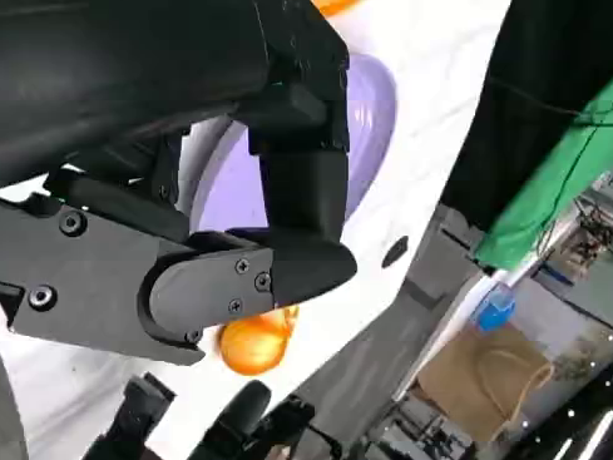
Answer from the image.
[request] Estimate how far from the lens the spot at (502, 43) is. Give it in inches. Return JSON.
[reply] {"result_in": 28.5}
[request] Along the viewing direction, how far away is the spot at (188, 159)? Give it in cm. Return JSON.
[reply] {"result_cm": 29.0}
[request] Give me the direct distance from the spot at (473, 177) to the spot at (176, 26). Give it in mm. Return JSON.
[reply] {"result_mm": 889}
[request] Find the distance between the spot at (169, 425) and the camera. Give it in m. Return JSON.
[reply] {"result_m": 0.501}
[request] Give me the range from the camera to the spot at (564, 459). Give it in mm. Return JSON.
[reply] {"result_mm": 4059}
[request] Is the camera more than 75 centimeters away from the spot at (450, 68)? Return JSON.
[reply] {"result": false}
